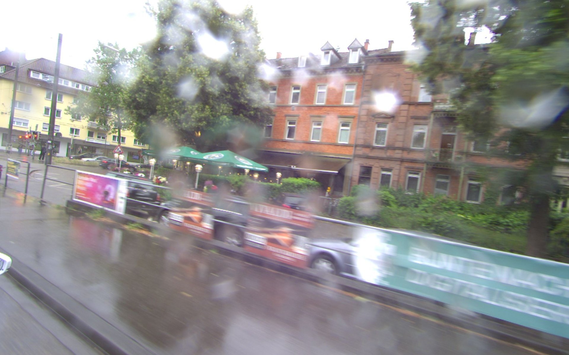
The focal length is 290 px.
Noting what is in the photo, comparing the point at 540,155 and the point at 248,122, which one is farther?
the point at 248,122

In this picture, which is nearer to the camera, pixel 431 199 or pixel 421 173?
pixel 431 199

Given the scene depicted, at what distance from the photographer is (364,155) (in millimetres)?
25285

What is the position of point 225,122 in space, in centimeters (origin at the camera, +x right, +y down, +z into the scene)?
(-479, -486, 2346)

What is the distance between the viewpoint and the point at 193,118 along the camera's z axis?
72.5 ft

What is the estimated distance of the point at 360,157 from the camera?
25550 millimetres

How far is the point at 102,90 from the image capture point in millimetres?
36815

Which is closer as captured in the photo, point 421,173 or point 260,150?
point 421,173

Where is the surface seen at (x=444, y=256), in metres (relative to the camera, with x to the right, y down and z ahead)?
(1.92, 0.84, 3.54)

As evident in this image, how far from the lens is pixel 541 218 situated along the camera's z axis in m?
9.57

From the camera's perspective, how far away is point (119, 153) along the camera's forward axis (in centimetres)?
2580

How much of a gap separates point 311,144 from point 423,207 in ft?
38.1

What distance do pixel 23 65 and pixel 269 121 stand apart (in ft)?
59.0

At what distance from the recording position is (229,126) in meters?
23.7

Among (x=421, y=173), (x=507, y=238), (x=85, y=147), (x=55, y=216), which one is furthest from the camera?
(x=85, y=147)

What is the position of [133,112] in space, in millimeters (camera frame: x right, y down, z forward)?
(-12790, -5935, 24560)

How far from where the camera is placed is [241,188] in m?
15.6

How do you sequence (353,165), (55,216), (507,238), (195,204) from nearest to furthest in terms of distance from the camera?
(195,204) → (55,216) → (507,238) → (353,165)

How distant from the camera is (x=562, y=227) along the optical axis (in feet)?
45.9

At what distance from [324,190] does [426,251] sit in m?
23.4

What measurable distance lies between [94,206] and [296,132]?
75.5ft

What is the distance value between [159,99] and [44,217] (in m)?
18.0

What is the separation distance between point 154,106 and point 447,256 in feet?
85.1
